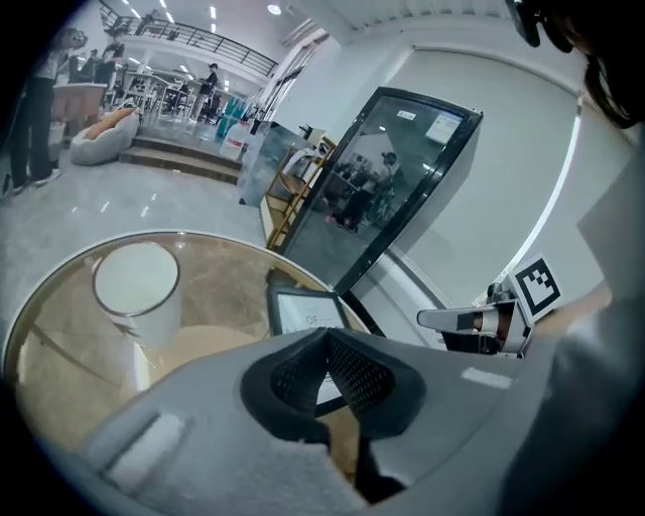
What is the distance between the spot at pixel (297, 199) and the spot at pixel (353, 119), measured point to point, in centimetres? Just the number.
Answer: 119
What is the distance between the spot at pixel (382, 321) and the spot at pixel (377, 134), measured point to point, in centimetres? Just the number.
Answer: 100
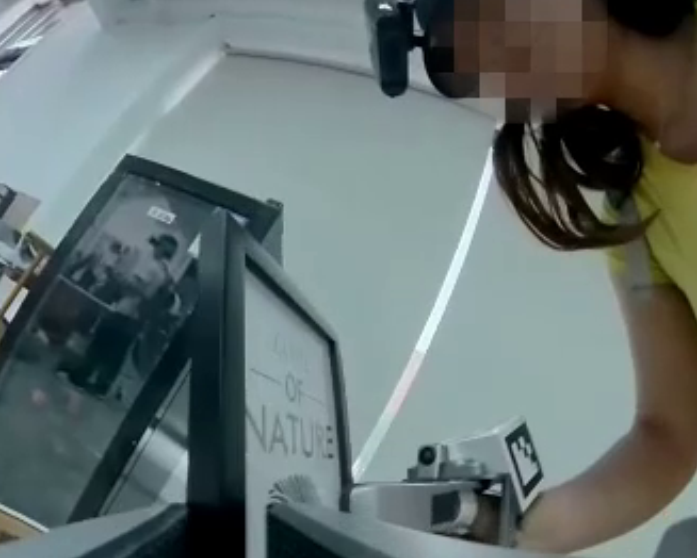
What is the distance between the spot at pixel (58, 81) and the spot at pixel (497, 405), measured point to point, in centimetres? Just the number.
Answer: 320
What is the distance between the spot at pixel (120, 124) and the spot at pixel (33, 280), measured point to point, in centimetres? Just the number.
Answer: 121
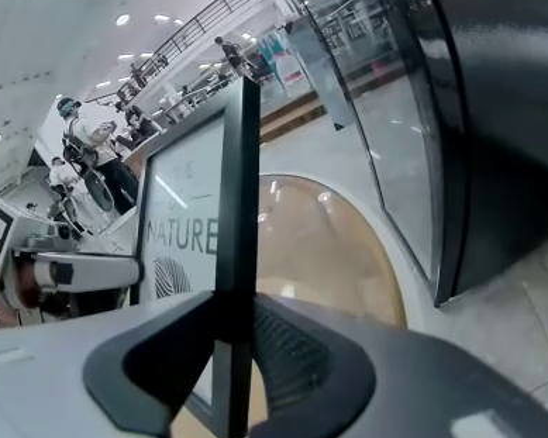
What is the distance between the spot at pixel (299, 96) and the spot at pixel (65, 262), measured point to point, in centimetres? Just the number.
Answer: 238
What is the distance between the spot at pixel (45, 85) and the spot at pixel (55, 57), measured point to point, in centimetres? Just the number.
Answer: 70
